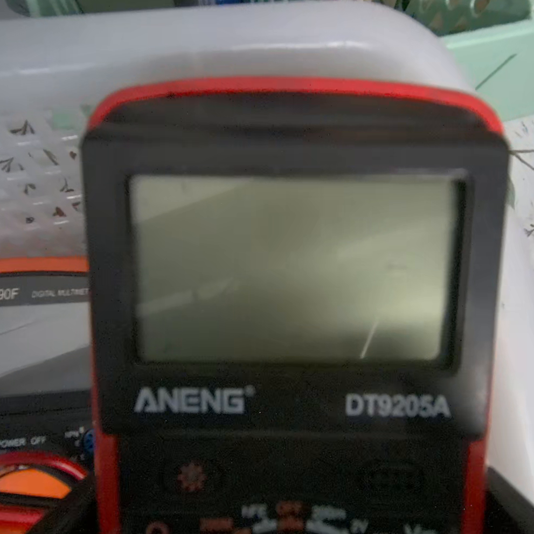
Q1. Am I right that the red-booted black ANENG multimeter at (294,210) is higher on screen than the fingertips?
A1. Yes.

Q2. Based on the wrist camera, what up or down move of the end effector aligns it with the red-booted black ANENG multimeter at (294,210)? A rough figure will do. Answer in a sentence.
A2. To line the gripper up with the red-booted black ANENG multimeter at (294,210) in its own frame, it must move 7 centimetres up.

